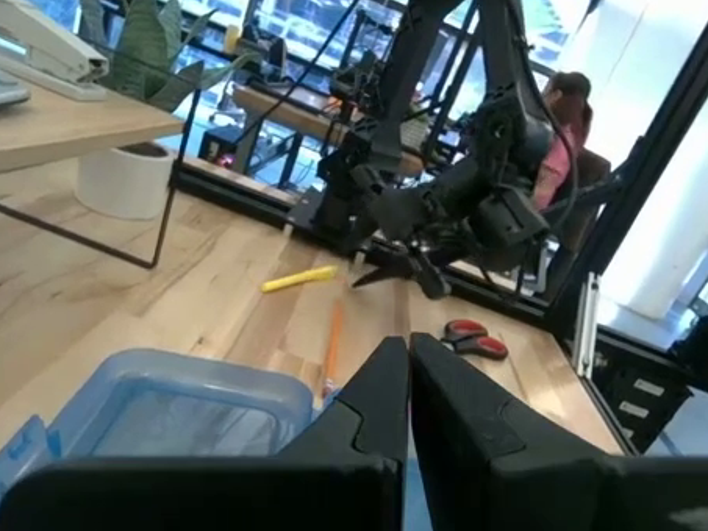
Does the spot at pixel (213,413) appear deeper in the image than the spot at pixel (210,252)?
A: No B: Yes
A: No
The spot at pixel (255,25) is less than 1.9 m from camera, true?
A: No B: Yes
A: No
I need to know if the spot at pixel (172,155) is closer than 0.3 m to the camera.
A: No B: Yes
A: No
